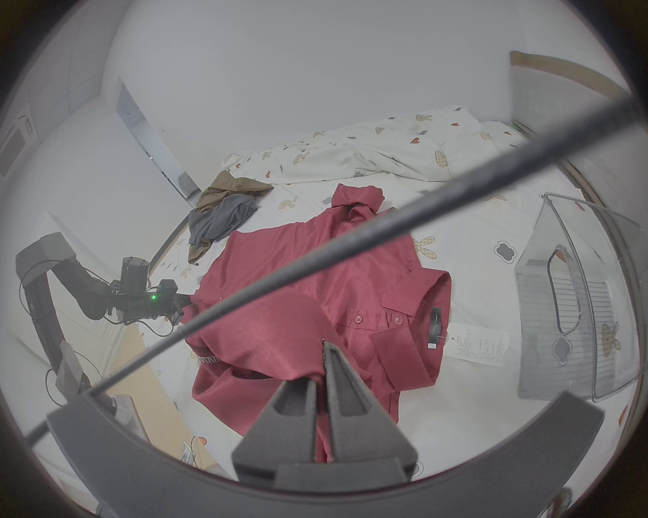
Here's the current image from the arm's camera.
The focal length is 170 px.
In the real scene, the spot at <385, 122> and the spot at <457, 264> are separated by 76.3 centimetres, point to point.
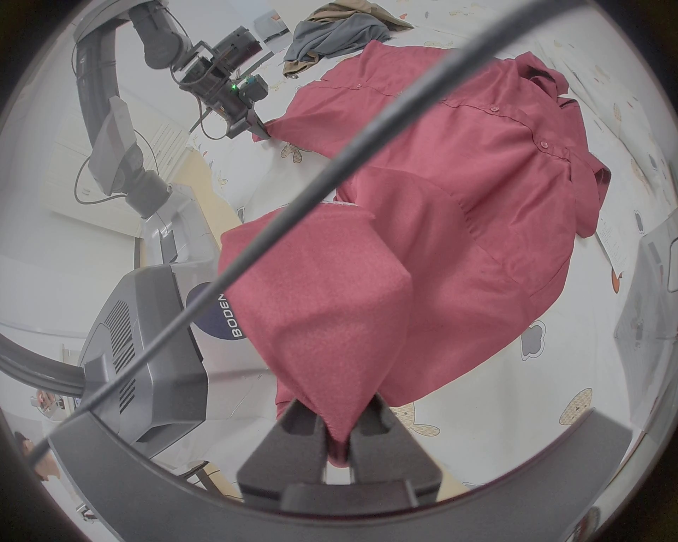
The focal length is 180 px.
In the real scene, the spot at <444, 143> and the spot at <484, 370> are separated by 24.1 centimetres, point to point.
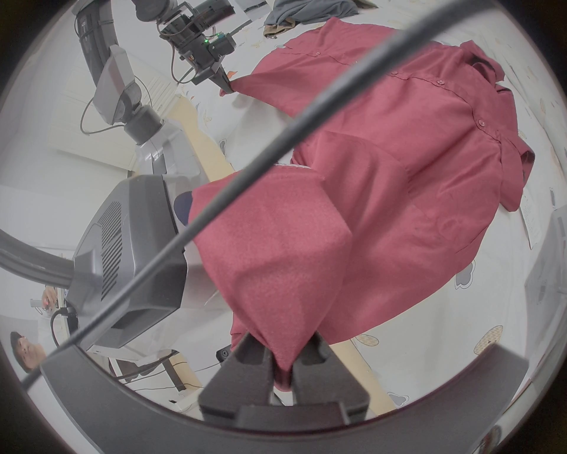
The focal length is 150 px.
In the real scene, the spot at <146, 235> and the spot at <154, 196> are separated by 5.1 centimetres, point to point.
